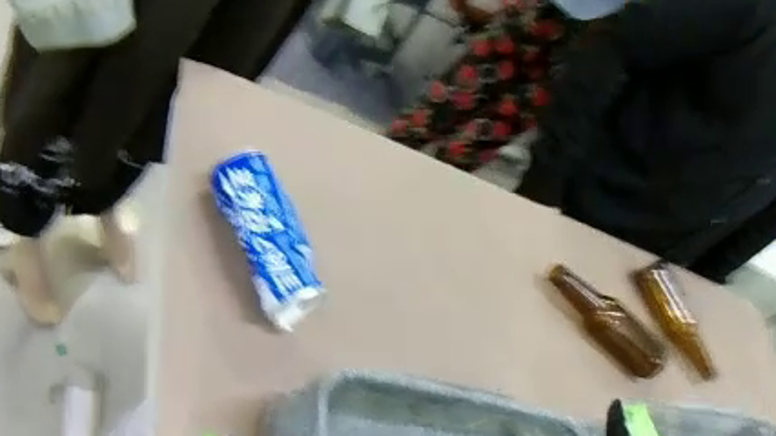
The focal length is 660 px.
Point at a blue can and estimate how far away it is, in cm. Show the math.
Pixel: (252, 197)
Edge pixels: (234, 155), (303, 316)
Size in the image = √((303 - 234)² + (316 - 155)²) = 175 px
Actual size ≈ 13.7 cm
Distance = focal length × actual size / size in the image = 660 × 13.7 / 175 = 51.7 cm
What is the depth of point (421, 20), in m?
2.381
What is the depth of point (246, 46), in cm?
74.3
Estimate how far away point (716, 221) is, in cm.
102.9
